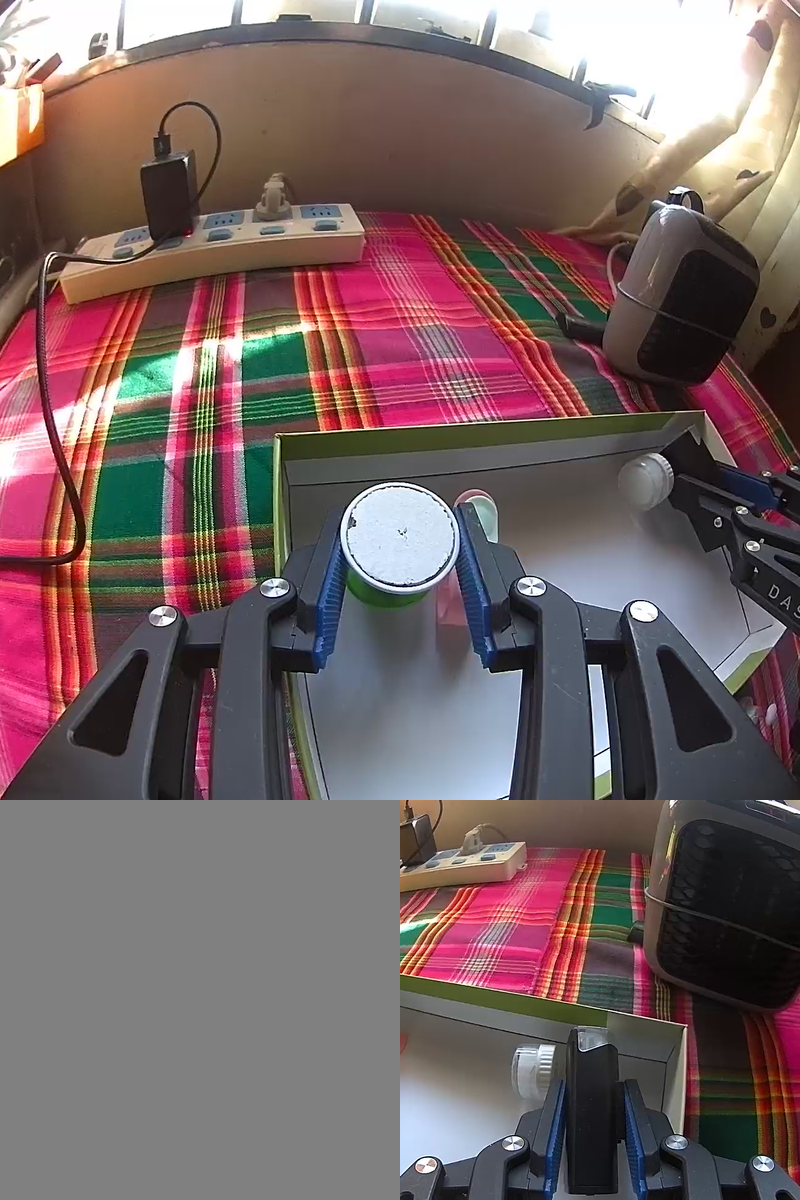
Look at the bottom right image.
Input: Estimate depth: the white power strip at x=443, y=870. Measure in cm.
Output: 28.7
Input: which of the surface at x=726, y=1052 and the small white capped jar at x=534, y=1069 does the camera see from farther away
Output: surface at x=726, y=1052
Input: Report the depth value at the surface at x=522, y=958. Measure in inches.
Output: 8.3
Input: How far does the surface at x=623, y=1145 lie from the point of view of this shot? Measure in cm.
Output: 12.3
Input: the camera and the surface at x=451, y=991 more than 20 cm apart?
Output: nope
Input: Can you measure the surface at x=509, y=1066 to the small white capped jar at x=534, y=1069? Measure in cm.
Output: 3.5
